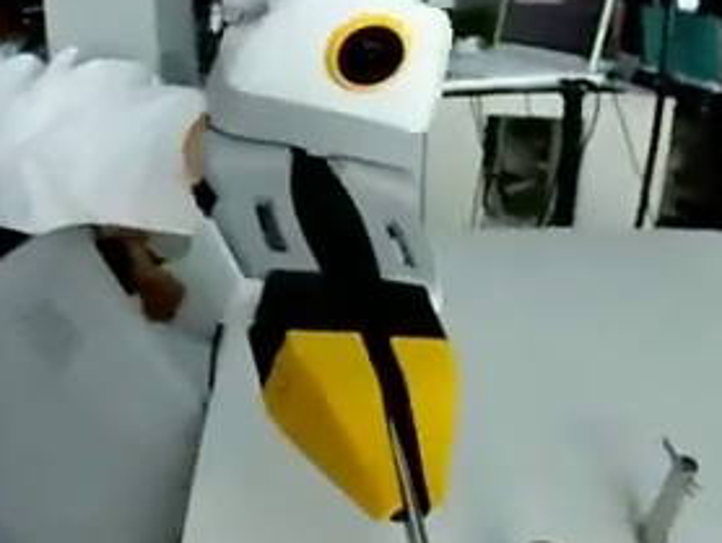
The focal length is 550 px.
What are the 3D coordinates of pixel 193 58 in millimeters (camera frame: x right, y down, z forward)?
(-1591, -2073, 4816)

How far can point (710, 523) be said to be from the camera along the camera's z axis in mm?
246

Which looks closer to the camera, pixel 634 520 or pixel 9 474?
pixel 9 474

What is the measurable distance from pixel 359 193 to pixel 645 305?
388 millimetres

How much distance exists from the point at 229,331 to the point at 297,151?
300 mm

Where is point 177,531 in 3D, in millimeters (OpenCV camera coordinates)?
(-117, 155, 299)

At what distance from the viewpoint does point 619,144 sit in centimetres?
198.2

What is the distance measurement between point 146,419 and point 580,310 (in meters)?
0.365

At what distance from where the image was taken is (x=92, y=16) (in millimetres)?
3759

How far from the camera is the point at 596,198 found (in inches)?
83.22

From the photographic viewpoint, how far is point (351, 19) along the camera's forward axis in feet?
0.517

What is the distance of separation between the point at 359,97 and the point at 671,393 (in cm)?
32.4

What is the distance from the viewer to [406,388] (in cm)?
13.5

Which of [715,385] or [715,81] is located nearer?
[715,385]

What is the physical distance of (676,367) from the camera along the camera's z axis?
381 mm

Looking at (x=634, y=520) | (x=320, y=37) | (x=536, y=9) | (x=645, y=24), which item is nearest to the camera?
(x=320, y=37)

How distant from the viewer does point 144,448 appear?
31.3 centimetres
